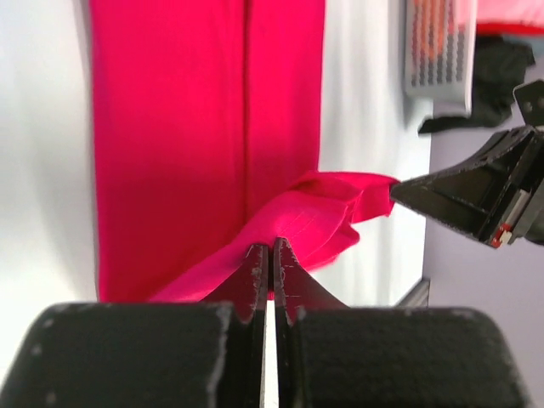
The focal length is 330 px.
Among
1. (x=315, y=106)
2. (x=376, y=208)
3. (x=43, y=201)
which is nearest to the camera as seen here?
(x=43, y=201)

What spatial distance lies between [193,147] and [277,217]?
0.354ft

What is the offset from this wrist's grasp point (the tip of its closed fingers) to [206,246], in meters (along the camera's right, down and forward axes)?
(-0.048, 0.016, 0.102)

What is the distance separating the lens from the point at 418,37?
495 millimetres

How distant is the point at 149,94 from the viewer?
0.666 ft

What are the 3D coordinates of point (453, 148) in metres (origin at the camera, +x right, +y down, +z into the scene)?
(0.389, -0.117, 0.714)

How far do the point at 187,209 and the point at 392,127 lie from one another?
397 mm

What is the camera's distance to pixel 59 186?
177mm

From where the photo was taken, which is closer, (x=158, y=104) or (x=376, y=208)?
(x=158, y=104)

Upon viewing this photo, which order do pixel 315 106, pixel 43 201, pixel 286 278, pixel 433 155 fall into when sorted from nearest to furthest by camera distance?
1. pixel 286 278
2. pixel 43 201
3. pixel 315 106
4. pixel 433 155

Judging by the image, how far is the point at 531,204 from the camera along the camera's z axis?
9.90 inches

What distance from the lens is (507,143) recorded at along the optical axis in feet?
0.86

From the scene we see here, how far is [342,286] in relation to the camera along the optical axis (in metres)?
0.46

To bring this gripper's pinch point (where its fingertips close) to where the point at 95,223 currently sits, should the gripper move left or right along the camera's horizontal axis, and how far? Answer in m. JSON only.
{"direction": "left", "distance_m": 0.102}

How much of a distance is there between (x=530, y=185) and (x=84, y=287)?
0.32 m

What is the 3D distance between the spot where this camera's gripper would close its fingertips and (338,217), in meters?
0.05

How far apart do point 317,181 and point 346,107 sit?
249mm

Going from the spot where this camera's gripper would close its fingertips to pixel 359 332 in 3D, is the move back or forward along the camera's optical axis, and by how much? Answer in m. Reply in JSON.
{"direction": "back", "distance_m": 0.117}

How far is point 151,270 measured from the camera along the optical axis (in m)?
0.22

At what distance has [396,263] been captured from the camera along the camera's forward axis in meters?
0.61

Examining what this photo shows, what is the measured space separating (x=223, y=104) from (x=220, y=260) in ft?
0.47

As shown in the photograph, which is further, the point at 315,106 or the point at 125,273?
the point at 315,106

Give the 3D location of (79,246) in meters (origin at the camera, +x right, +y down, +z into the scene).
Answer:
(-0.110, 0.025, 0.187)

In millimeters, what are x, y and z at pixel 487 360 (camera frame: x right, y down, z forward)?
(20, 15, 31)

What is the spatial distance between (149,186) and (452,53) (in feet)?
1.49

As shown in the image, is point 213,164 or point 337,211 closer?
point 337,211

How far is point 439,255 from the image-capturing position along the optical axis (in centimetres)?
78.6
